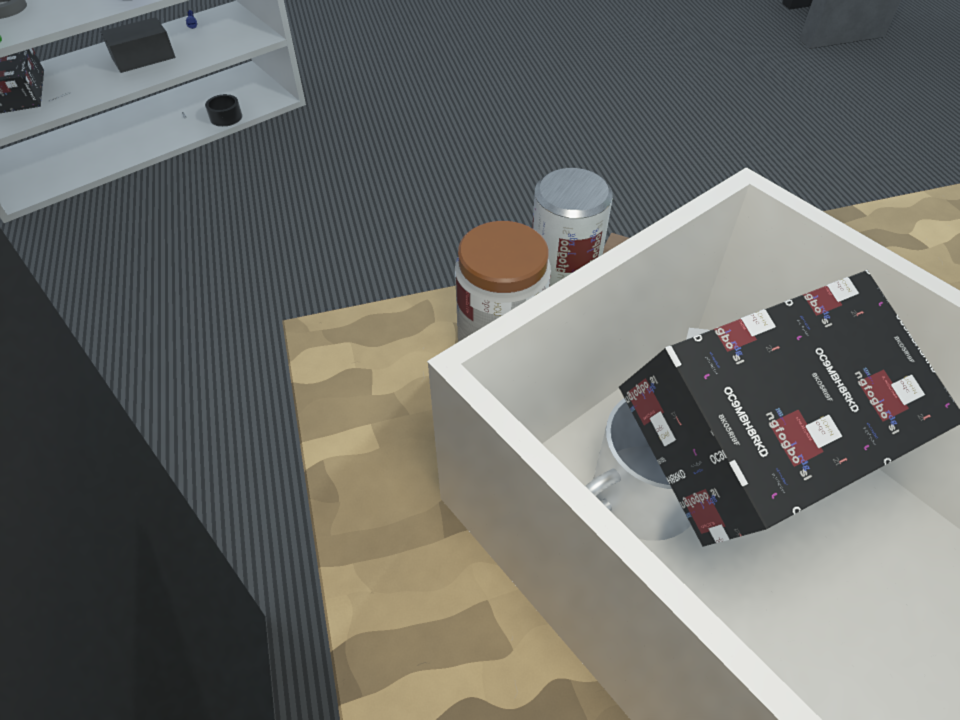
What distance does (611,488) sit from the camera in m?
0.50

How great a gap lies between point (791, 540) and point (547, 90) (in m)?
1.95

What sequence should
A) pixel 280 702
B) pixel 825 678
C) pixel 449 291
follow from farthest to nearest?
pixel 280 702, pixel 449 291, pixel 825 678

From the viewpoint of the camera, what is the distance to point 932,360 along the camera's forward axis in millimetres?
479

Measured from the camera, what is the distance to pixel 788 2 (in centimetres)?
254.6

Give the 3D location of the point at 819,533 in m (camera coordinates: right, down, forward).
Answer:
(0.254, 0.130, 0.528)

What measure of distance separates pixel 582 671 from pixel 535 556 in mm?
96

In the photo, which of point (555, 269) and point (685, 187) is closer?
point (555, 269)

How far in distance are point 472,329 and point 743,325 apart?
22.5 centimetres

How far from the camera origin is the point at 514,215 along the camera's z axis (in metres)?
1.83

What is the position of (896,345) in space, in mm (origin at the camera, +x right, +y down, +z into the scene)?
(252, -9, 427)

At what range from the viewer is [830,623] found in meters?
0.49

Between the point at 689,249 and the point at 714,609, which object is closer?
the point at 714,609

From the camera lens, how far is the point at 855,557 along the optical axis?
0.52m

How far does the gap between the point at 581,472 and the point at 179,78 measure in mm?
1789

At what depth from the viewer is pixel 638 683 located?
408mm

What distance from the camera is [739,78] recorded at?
7.406 ft

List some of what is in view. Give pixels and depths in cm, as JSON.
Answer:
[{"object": "box", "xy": [787, 406], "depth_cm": 39.1}]
